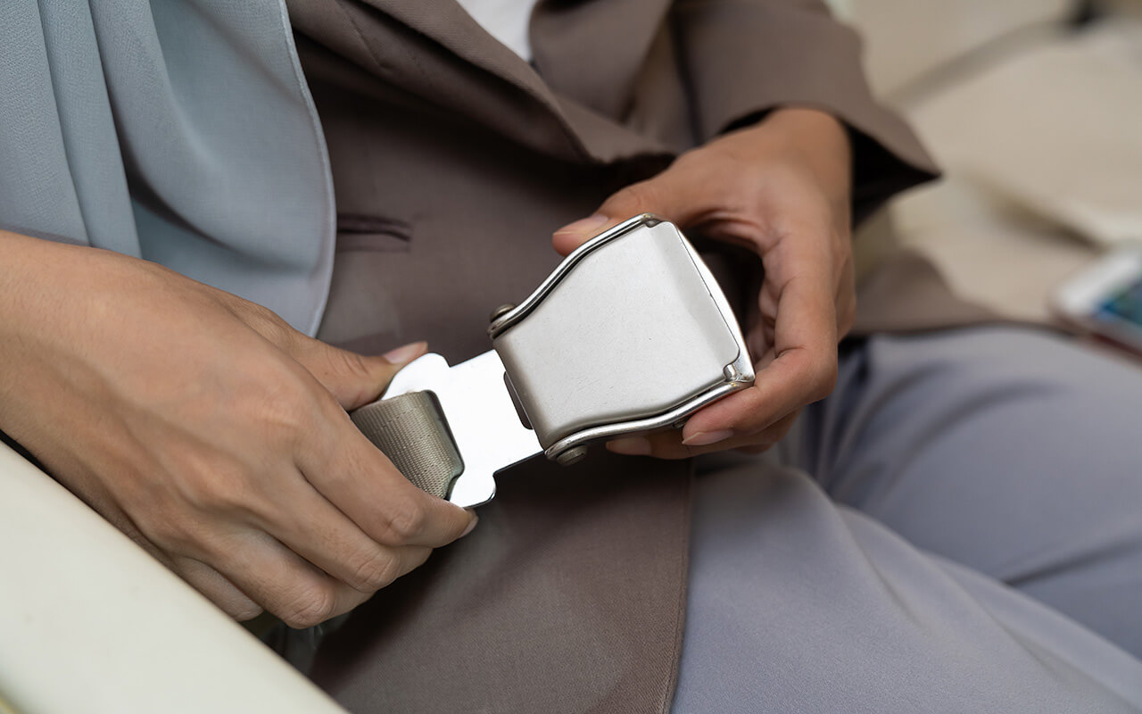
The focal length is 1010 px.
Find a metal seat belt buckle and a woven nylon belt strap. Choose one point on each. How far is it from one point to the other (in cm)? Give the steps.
Metal seat belt buckle: at (574, 364), depth ≈ 28.9 cm
Woven nylon belt strap: at (412, 439), depth ≈ 29.6 cm
Offset across the image ≈ 5.2 cm
Depth offset = 29.6 − 28.9 = 0.7 cm
Distance = √(offset across the image² + depth offset²) = √(5.2² + 0.7²) = 5.2 cm
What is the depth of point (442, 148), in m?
0.364
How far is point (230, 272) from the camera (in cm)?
34.7
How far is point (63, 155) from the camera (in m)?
0.292
